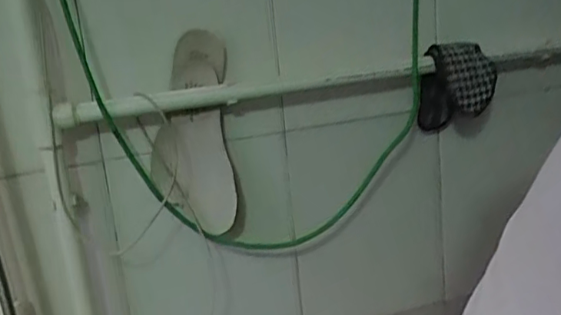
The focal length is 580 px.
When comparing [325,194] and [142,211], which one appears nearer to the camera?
[142,211]

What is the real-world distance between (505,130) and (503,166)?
2.66 inches

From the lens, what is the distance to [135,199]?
0.743 metres

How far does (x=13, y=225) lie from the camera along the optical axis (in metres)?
0.720

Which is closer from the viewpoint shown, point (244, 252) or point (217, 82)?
point (217, 82)

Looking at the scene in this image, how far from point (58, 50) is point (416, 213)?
59.4cm

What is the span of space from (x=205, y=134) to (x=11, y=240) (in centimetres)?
27.3

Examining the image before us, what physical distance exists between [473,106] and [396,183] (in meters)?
0.160

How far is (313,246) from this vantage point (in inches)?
34.53

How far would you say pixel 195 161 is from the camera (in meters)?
0.720

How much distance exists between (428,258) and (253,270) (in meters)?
0.307

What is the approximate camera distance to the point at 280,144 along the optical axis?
82.6cm

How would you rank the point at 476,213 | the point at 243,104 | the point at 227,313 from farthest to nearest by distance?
the point at 476,213
the point at 227,313
the point at 243,104

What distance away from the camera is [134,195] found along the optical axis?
0.748 m

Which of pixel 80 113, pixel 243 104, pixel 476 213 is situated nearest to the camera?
pixel 80 113

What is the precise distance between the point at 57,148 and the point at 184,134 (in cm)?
15.3

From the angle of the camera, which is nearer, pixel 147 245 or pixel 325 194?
pixel 147 245

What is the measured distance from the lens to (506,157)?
3.294 feet

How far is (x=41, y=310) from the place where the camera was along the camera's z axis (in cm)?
76.7

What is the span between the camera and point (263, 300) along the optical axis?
2.872 ft

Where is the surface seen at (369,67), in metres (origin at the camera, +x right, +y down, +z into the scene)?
(0.130, -0.132, 0.855)

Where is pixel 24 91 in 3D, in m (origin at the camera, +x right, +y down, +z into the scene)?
(-0.289, -0.075, 0.659)

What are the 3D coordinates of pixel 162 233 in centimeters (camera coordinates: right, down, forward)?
(-15.1, 9.7, 74.9)
